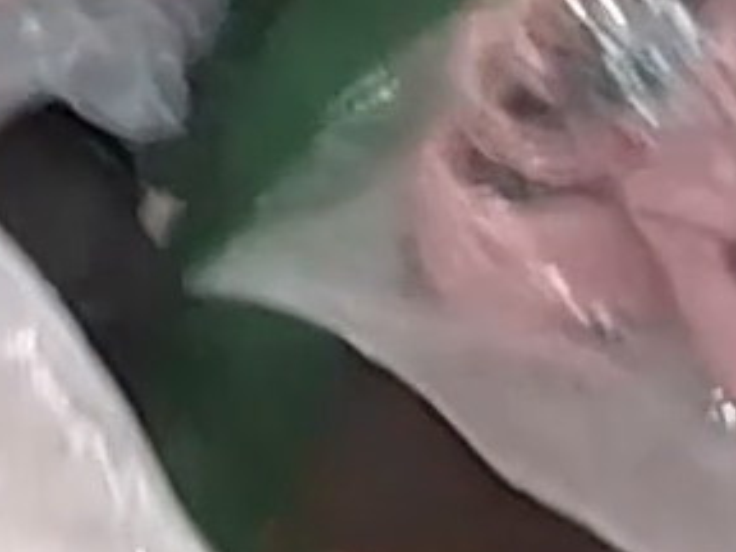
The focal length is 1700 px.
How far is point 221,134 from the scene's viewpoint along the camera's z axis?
28.79 inches

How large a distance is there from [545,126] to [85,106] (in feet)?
0.546

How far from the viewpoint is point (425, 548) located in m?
0.591

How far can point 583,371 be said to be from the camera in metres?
0.536

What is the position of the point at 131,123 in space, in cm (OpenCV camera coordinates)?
(-8.4, -5.5, 61.1)

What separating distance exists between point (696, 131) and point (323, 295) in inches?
5.68

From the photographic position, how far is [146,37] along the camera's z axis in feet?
2.013

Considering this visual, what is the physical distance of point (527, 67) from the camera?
566mm

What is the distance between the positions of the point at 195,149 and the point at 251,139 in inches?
1.01

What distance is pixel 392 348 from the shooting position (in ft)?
1.873

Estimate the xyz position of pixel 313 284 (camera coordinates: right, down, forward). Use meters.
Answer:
(-0.019, 0.003, 0.593)

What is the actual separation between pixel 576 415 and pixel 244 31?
12.56 inches

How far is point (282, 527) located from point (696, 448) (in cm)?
14.4

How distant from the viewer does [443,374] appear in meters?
0.561

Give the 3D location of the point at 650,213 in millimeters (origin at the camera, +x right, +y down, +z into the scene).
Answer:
(88, -19, 527)

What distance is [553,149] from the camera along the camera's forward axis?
55.4 cm

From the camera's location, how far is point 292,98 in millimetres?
755
